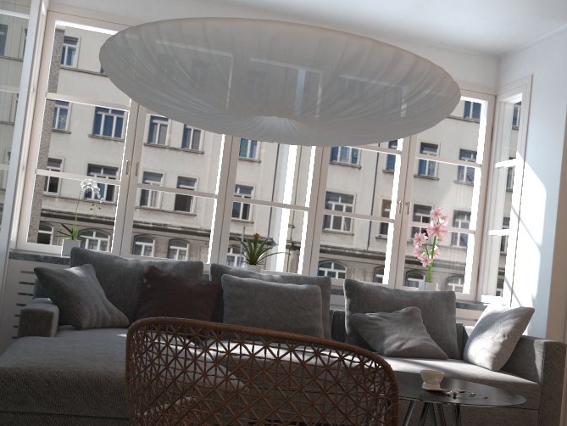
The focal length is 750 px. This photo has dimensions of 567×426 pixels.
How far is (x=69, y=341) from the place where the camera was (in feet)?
11.1

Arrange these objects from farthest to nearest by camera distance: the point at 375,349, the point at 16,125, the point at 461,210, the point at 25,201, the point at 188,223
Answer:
1. the point at 188,223
2. the point at 461,210
3. the point at 25,201
4. the point at 375,349
5. the point at 16,125

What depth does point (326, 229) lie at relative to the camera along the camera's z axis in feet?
183

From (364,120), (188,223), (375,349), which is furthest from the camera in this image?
(188,223)

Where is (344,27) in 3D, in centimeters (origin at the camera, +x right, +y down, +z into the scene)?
(46, -140, 572)

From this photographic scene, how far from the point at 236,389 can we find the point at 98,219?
198ft

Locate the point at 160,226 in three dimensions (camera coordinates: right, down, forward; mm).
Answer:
(-9828, 1060, 59909)

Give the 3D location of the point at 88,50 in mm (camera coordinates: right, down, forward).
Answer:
(-15861, -13189, 61376)

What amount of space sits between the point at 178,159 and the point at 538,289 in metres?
56.4

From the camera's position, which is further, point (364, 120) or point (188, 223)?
point (188, 223)

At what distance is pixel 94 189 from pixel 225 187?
93 cm

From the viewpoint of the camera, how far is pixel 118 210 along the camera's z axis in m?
5.21

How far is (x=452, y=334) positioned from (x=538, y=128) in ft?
5.29

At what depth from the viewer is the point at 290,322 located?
4584mm

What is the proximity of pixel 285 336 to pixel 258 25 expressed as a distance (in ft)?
3.89

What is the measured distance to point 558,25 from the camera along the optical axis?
5244 millimetres

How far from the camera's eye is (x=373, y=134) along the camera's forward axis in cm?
307

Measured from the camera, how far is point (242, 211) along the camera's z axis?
59.3 m

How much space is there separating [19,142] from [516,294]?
11.5 ft

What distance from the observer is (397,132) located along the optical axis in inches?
122

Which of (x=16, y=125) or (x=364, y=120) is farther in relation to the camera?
(x=16, y=125)

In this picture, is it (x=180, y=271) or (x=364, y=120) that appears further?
(x=180, y=271)

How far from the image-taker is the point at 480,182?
5.94m
